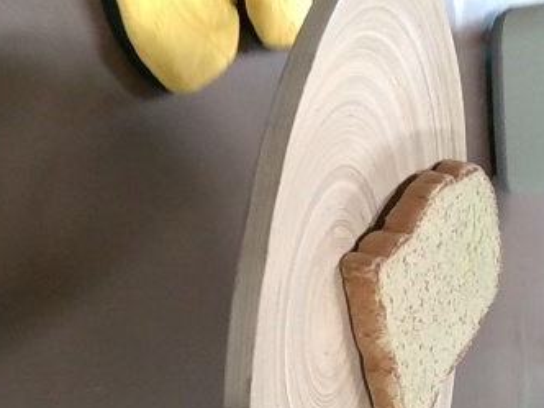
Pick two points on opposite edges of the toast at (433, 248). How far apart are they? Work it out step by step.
Actual size ~ 11.8 cm
Edges: (363, 379), (478, 167)
Size in the image = sqrt((478 - 363)**2 + (379 - 167)**2) = 241 px
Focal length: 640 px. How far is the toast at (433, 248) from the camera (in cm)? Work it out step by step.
Distance = focal length * actual size / size in the image = 640 * 11.8 / 241 = 31.3 cm
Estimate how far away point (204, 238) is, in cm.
37.6
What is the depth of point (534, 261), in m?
1.121
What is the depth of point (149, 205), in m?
0.339
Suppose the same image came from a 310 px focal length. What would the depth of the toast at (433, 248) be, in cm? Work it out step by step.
Distance = focal length * actual size / size in the image = 310 * 11.8 / 241 = 15.2 cm
